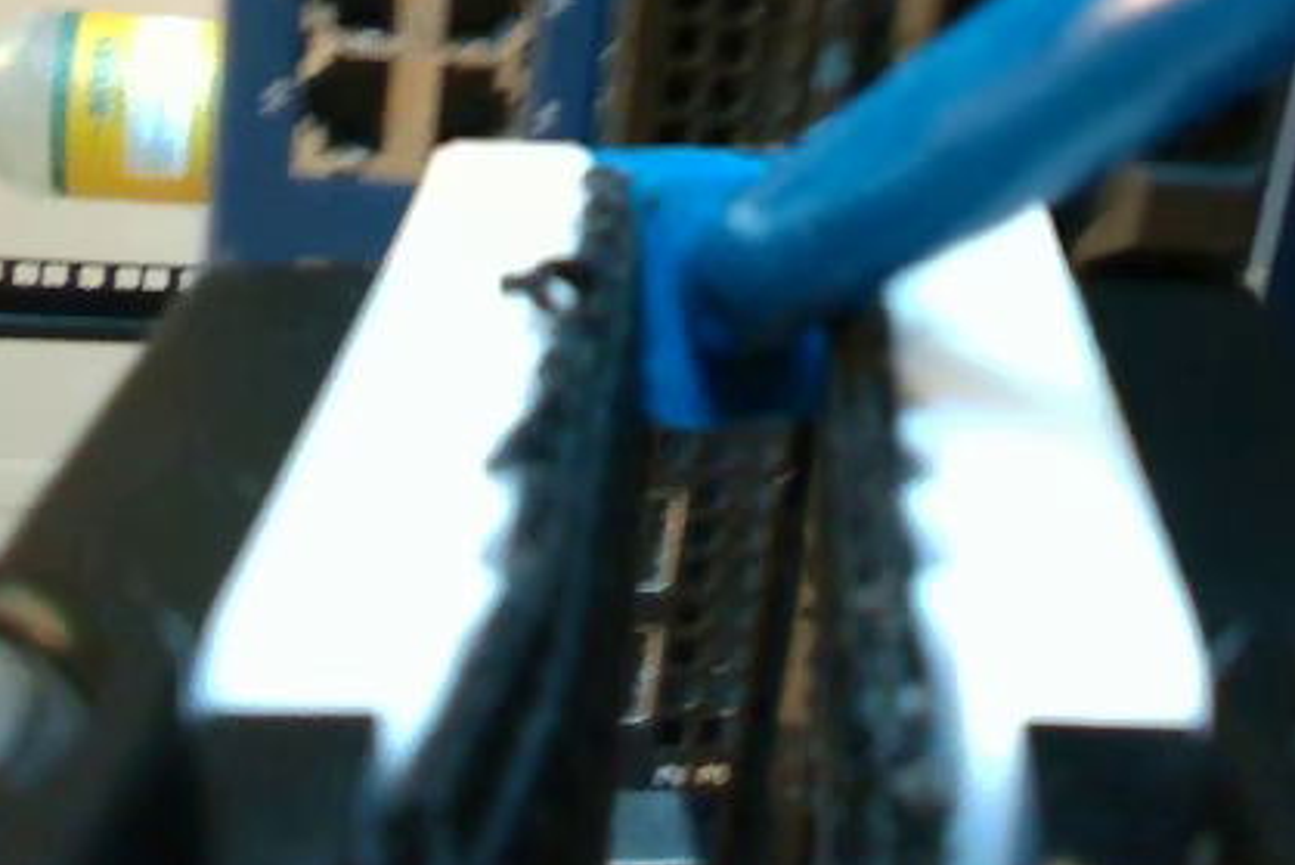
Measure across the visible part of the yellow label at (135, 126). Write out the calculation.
Real span ≈ 6.7 cm
Endpoints: (132, 196), (142, 16)
Span in the image = √((142 - 132)² + (196 - 16)²) = 180 px
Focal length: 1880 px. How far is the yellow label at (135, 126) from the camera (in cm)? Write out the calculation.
Depth = focal length × real span / span in the image = 1880 × 6.7 / 180 = 70.0 cm
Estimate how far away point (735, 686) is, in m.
0.251
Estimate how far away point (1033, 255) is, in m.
0.098
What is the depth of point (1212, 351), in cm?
8.8
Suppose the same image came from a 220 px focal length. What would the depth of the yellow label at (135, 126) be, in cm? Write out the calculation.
Depth = focal length × real span / span in the image = 220 × 6.7 / 180 = 8.2 cm
